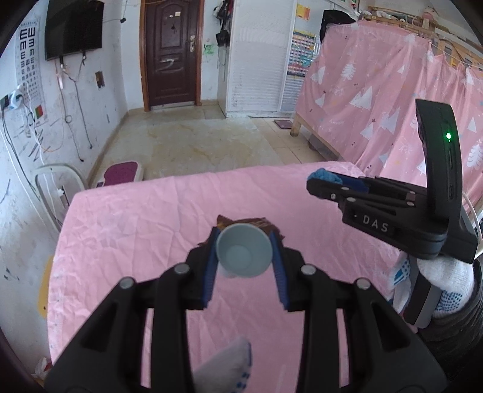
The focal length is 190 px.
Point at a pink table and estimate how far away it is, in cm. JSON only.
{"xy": [136, 230], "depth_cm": 21.0}
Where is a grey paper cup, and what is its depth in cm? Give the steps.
Pixel: (243, 254)
Edges: (244, 222), (244, 277)
Size in pixels = 277 - 222 = 55 px
Real size ≈ 3.2 cm
Distance from the camera = focal length × real size / size in pixels = 190 × 3.2 / 55 = 11.1 cm
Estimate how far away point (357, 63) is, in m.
1.076
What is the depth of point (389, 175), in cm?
99.0
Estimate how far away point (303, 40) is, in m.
1.763
